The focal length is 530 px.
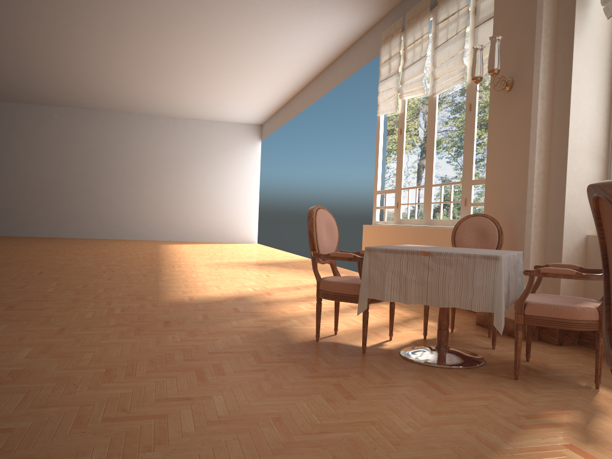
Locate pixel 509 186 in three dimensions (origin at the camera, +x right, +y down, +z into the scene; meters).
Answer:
(1.58, -0.38, 4.11)

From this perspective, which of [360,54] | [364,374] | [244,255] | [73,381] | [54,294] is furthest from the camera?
[244,255]

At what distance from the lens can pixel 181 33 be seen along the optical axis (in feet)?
30.4

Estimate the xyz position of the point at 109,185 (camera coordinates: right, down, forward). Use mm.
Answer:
(-6180, -1581, 16631)

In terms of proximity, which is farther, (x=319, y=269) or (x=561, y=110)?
(x=319, y=269)

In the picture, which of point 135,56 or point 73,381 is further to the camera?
point 135,56

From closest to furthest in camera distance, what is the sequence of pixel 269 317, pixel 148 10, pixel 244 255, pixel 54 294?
1. pixel 269 317
2. pixel 54 294
3. pixel 148 10
4. pixel 244 255

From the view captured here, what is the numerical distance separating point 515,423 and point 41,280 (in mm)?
5583

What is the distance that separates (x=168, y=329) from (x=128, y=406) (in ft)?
5.21

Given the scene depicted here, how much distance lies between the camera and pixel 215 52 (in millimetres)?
10217

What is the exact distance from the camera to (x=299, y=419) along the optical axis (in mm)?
2172

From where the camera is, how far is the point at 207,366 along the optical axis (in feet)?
9.52

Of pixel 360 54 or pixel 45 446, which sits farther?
pixel 360 54

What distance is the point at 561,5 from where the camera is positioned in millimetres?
3846

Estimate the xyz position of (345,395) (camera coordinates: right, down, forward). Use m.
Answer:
(0.19, 0.75, 2.50)

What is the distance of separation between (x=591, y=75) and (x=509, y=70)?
1.98 ft

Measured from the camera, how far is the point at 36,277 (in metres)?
6.41

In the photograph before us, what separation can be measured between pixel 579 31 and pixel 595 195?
317 centimetres

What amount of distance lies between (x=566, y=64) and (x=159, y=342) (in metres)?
3.40

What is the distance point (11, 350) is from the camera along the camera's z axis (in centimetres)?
306

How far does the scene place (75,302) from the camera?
187 inches

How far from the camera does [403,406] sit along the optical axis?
94.1 inches

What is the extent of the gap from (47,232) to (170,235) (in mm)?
3653
